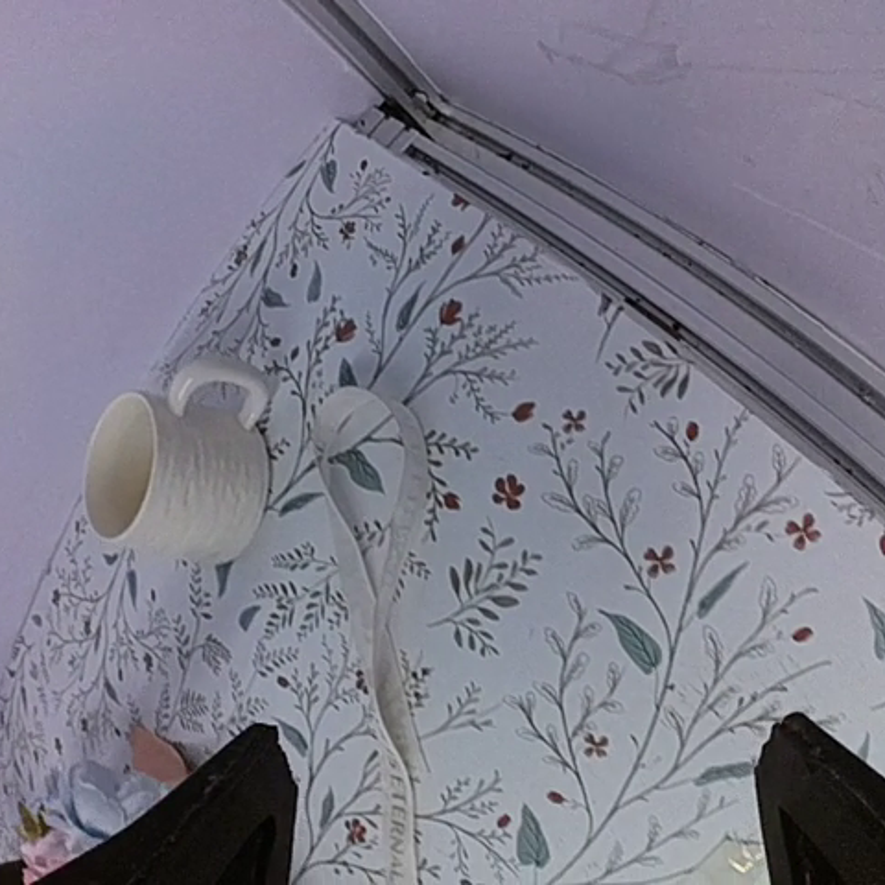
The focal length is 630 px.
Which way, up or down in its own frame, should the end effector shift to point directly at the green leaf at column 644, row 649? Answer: Down.
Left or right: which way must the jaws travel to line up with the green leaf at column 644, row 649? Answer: Right!
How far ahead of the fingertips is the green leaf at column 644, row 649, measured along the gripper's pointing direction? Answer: Approx. 0.129 metres.
